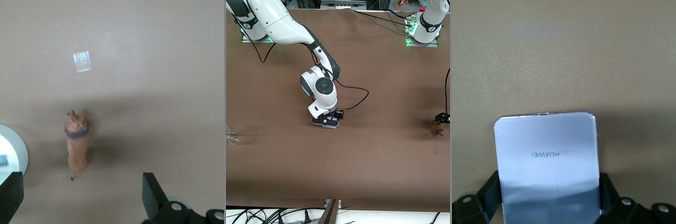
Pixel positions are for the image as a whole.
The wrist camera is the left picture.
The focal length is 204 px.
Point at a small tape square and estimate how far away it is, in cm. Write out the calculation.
Location: (82, 61)
Opposite edges: (80, 51), (84, 71)
Apparent size = √((84 − 80)² + (71 − 51)²) = 20 px
Physical size ≈ 3.1 cm
Distance from the camera = focal length × physical size / apparent size = 204 × 3.1 / 20 = 31.6 cm
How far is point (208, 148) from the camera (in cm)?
32.7
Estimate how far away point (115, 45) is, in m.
0.311
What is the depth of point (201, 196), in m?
0.338
